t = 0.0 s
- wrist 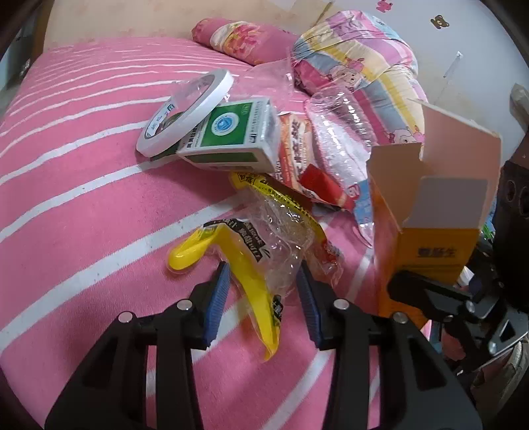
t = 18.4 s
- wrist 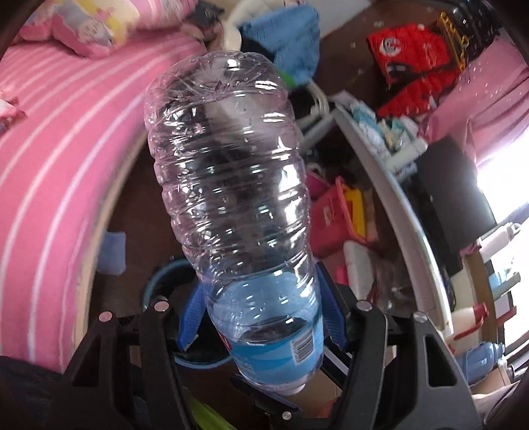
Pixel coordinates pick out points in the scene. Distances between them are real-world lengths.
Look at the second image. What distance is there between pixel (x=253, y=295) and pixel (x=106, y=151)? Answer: 423 mm
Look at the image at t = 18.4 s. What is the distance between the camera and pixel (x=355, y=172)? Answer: 1036 mm
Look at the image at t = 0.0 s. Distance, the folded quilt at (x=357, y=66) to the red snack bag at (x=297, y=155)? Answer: 503 mm
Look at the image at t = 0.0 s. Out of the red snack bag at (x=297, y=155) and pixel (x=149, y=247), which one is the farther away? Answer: the red snack bag at (x=297, y=155)
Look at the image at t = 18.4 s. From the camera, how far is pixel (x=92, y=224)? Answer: 305 mm
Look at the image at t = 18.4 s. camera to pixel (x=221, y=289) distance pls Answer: 82 mm
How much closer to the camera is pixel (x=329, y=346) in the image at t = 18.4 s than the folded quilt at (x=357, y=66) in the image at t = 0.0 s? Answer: 273 mm
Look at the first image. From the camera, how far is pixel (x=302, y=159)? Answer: 203 mm
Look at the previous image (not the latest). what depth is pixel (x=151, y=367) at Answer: 71 mm
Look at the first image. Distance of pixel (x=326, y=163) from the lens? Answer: 229 mm
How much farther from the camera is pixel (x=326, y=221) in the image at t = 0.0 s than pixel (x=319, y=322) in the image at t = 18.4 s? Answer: 122 mm
